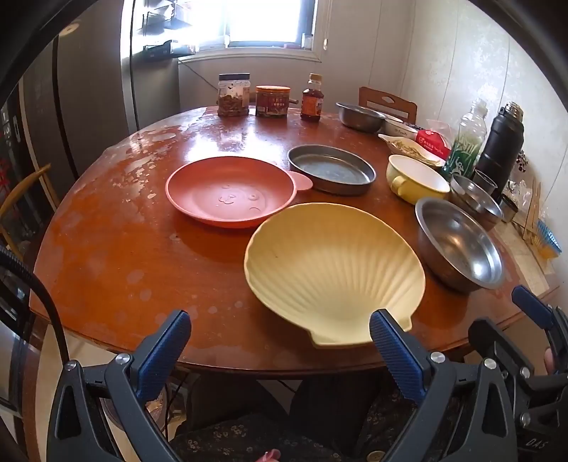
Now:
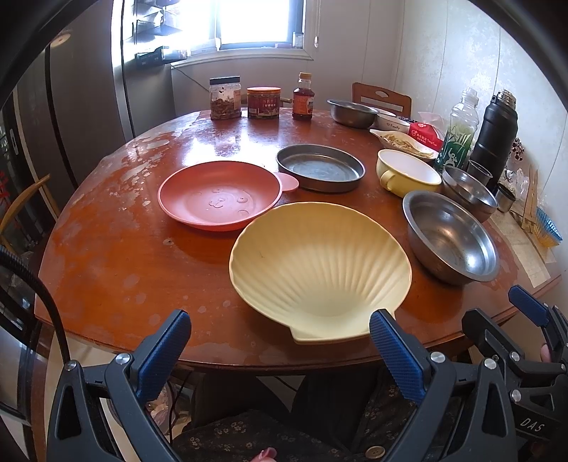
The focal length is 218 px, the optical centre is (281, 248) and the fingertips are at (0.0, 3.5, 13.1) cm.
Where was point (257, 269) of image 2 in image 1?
[272, 269]
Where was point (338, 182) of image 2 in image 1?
[350, 184]
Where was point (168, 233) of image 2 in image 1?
[174, 228]
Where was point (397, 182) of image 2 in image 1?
[407, 188]
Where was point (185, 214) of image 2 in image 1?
[194, 208]
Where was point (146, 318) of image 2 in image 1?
[151, 317]
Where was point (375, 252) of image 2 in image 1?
[389, 256]
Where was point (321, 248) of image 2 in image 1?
[336, 250]
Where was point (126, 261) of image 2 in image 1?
[130, 256]
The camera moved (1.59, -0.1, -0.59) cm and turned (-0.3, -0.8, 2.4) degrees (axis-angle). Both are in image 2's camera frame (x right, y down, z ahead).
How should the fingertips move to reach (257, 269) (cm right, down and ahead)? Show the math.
Same point in image 1: (272, 269)
Lens distortion: small
With the camera's turn undone = (272, 269) rotated by (0.3, 0.8, -2.4) degrees = (276, 268)
Disparity in x = 276 - 257 = 19 px
Pixels from centre = 276 - 281 = -5 px
Depth = (focal length * move right - pixels from centre * move ahead) / disparity = (218 * 1.59 - (-5) * (-0.59)) / 19 = (346.62 - 2.95) / 19 = 343.67 / 19 = 18.1 cm
Right of the camera = (x - centre x) * depth / focal length = (257 - 281) * 18.1 / 218 = -2.0 cm
Down from the camera = (y - centre y) * depth / focal length = (269 - 248) * 18.1 / 218 = 1.7 cm
From the fingertips = (right, down, depth) - fingertips = (-2.0, 1.7, 18.1) - (0.0, 3.5, 13.1) = (-2.0, -1.8, 5.0) cm
Would closing now pinch that exact spot? no
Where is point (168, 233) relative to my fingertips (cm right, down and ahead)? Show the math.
Same point in image 1: (174, 228)
Lens distortion: too large to triangulate
Depth by eye ~ 22.2 cm
Right of the camera ~ -12.8 cm
Down from the camera ~ -1.7 cm
From the fingertips = (right, down, depth) - fingertips = (-12.8, -1.7, 22.2) - (0.0, 3.5, 13.1) = (-12.8, -5.2, 9.1) cm
Would closing now pinch that exact spot? no
